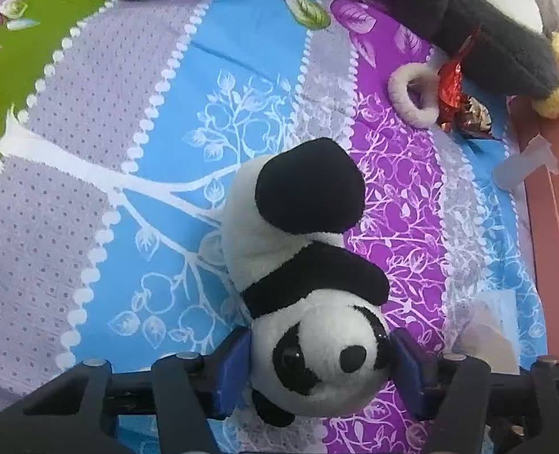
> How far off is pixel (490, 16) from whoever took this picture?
Approx. 317 millimetres
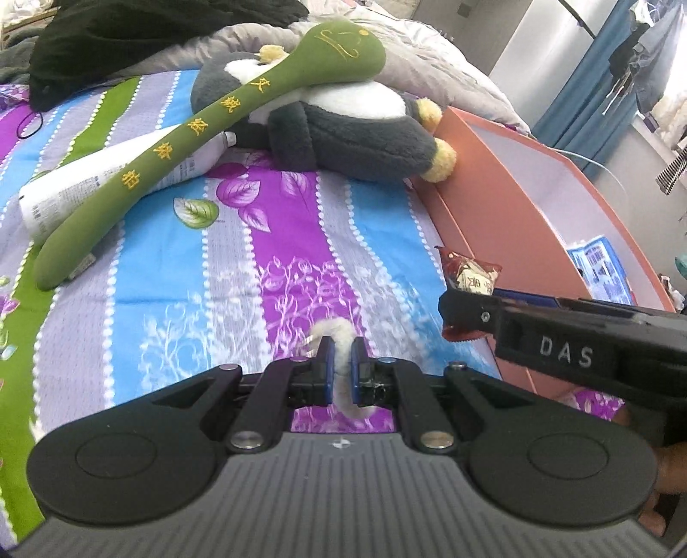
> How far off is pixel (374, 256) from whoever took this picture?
Approx. 312 millimetres
